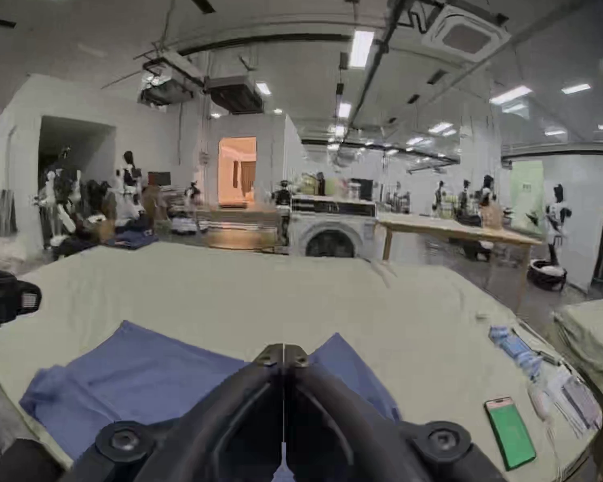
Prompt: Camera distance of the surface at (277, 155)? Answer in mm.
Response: 6140 mm

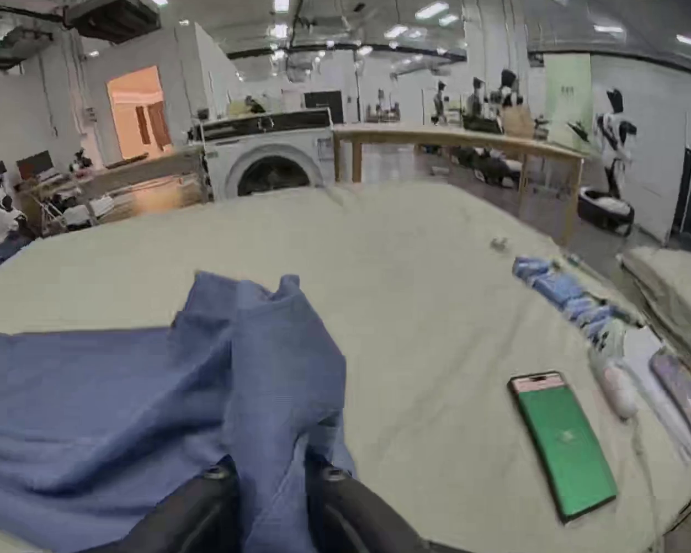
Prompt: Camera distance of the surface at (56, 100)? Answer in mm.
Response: 3447 mm

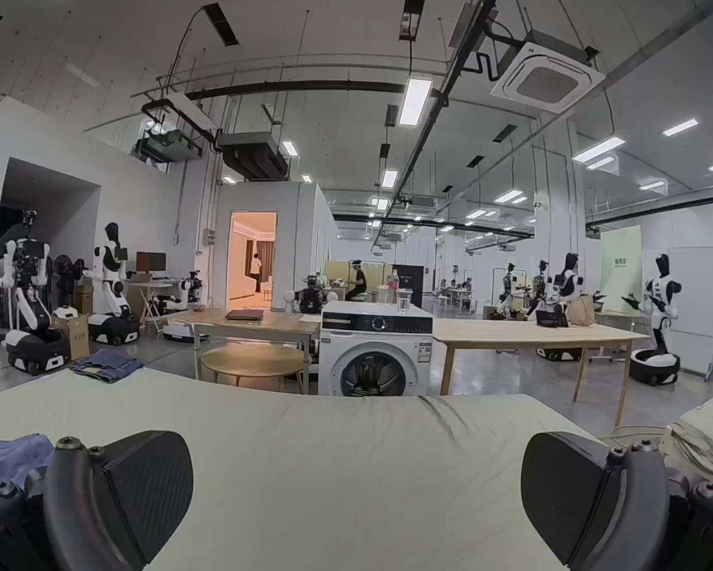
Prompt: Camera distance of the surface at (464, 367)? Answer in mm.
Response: 3487 mm

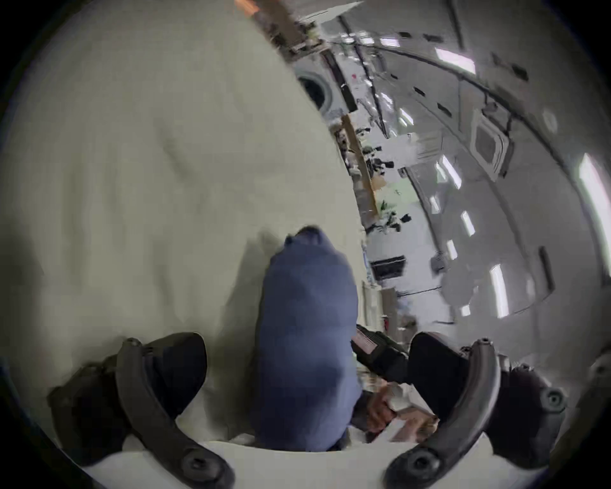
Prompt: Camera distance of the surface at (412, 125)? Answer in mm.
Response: 5540 mm

